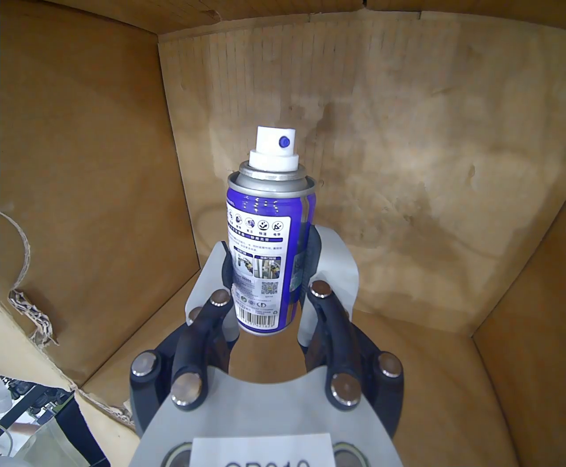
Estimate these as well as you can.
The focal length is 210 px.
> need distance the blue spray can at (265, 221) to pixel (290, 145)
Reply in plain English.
As the crow flies, the blue spray can at (265, 221) to pixel (290, 145) is 3 cm.
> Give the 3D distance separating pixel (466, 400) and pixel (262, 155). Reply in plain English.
A straight line from pixel (466, 400) to pixel (262, 155) would be 22 cm long.
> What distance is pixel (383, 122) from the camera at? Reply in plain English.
Pixel (383, 122) appears at a camera distance of 13 cm.
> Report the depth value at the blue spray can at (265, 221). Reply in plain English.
The blue spray can at (265, 221) lies at roughly 9 cm from the camera.
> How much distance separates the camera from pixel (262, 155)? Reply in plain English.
In this image, the depth of pixel (262, 155) is roughly 9 cm.
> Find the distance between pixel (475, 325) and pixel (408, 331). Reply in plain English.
From pixel (475, 325) to pixel (408, 331) it is 5 cm.
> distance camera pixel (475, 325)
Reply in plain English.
Looking through the camera, pixel (475, 325) is about 18 cm away.
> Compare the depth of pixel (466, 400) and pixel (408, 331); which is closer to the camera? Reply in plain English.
Between pixel (466, 400) and pixel (408, 331), the one that comes first in depth is pixel (466, 400).
